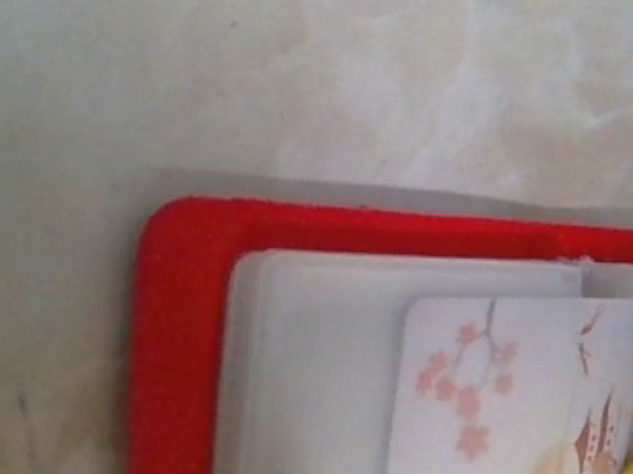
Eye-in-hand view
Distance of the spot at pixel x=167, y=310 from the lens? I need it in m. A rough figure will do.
I'd estimate 0.09 meters.
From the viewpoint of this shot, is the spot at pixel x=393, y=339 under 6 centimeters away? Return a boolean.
False
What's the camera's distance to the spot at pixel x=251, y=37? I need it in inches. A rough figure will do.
Looks like 4 inches.
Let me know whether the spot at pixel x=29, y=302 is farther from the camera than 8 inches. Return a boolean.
False
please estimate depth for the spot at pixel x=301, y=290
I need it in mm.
About 95 millimeters from the camera.
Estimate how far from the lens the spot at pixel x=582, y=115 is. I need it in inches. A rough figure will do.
Roughly 5 inches.
